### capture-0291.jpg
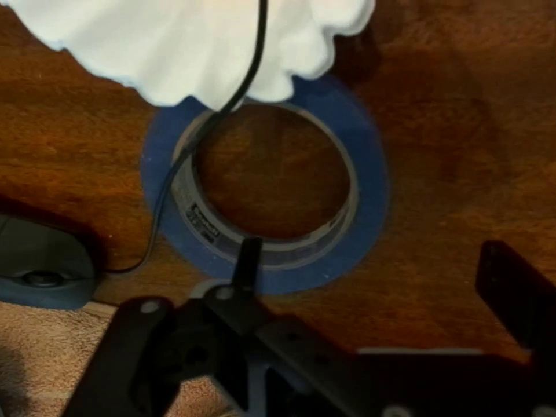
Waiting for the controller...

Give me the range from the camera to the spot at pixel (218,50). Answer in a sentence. The spot at pixel (218,50) lies at roughly 0.141 m from the camera.
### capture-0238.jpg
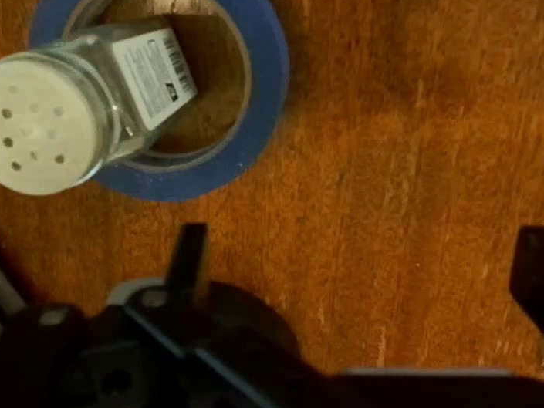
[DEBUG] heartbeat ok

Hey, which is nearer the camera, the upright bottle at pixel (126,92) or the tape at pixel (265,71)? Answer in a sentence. Of the upright bottle at pixel (126,92) and the tape at pixel (265,71), the camera is closer to the upright bottle.
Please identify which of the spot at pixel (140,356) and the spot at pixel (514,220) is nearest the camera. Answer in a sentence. Weighing the spot at pixel (140,356) against the spot at pixel (514,220) for camera distance, the nearer is the spot at pixel (140,356).
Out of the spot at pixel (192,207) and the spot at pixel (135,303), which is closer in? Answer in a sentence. Of the spot at pixel (192,207) and the spot at pixel (135,303), the camera is closer to the spot at pixel (135,303).
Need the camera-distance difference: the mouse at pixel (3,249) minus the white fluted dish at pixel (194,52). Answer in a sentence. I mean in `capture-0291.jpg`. Relative to the camera, the mouse at pixel (3,249) is deeper than the white fluted dish at pixel (194,52) by 0.080 m.
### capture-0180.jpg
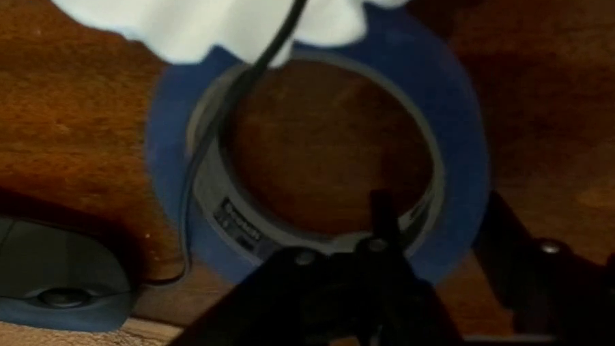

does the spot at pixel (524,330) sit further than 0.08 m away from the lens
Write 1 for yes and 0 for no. 1
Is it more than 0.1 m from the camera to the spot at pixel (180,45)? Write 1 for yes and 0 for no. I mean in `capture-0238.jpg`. 1
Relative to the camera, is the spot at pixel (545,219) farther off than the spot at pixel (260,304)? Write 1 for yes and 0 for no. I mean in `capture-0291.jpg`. 1
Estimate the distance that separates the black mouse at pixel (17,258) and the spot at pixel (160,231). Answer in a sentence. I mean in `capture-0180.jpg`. The real-world distance between the black mouse at pixel (17,258) and the spot at pixel (160,231) is approximately 0.053 m.
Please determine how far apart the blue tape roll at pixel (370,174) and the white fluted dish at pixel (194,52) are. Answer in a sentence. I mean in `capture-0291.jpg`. The direct distance between the blue tape roll at pixel (370,174) and the white fluted dish at pixel (194,52) works out to 0.081 m.
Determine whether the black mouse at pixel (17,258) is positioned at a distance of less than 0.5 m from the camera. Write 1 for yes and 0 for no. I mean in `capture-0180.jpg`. 1
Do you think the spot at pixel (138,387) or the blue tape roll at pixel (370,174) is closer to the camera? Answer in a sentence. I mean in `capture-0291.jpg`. Of the two, the spot at pixel (138,387) and the blue tape roll at pixel (370,174), the one nearest the camera is the spot at pixel (138,387).
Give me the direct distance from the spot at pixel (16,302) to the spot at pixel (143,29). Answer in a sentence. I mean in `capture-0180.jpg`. A string stretched from the spot at pixel (16,302) to the spot at pixel (143,29) would measure 0.152 m.
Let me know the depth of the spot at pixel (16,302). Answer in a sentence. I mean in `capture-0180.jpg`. Looking through the camera, the spot at pixel (16,302) is about 0.212 m away.
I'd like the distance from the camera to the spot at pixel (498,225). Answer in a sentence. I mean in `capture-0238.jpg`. The camera is separated from the spot at pixel (498,225) by 0.266 m.
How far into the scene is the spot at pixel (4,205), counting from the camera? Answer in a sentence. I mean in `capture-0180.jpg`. The camera sees the spot at pixel (4,205) at a depth of 0.214 m.
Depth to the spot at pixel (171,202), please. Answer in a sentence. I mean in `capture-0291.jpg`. Relative to the camera, the spot at pixel (171,202) sits at a depth of 0.194 m.
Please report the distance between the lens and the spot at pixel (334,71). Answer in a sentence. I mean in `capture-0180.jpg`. The spot at pixel (334,71) appears at a camera distance of 0.165 m.
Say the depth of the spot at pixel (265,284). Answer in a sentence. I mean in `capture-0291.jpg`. The spot at pixel (265,284) has a depth from the camera of 0.206 m.
